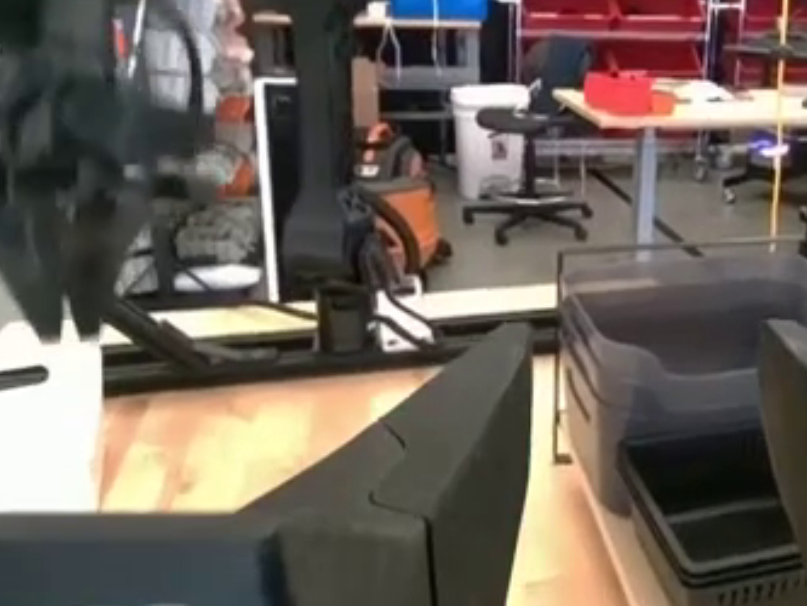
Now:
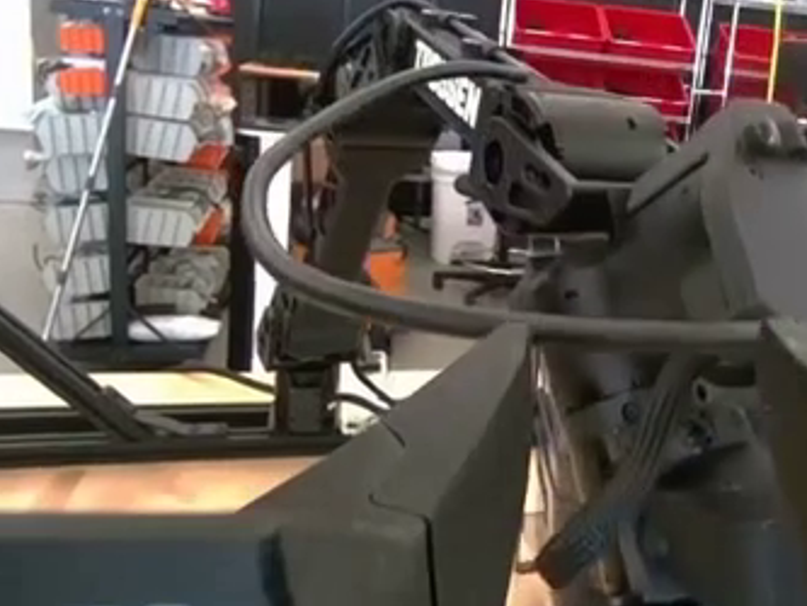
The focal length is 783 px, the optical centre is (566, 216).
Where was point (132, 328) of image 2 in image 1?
[177, 280]
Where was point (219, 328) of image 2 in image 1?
[259, 273]
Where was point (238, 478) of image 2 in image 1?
[291, 397]
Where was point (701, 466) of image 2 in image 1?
moved
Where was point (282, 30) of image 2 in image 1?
out of view
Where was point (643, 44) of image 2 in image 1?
out of view
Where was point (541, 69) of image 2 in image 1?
out of view
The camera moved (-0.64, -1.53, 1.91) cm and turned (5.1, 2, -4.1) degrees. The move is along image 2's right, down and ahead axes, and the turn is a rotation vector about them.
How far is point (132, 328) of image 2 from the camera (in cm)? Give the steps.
Same point in image 1: (177, 280)
Lens distortion: small
Without the rotation = (177, 280) rotated by (-5.1, -2, 4.1) degrees = (132, 323)
Parallax in y = 323 - 328 = -5 px, too small to triangulate
Depth: about 236.2 cm
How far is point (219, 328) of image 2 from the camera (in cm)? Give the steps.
Same point in image 1: (259, 273)
Lens distortion: small
Without the rotation = (259, 273) rotated by (-5.1, -2, 4.1) degrees = (218, 321)
Parallax in y = 321 - 328 = -7 px, too small to triangulate
Depth: about 248.6 cm
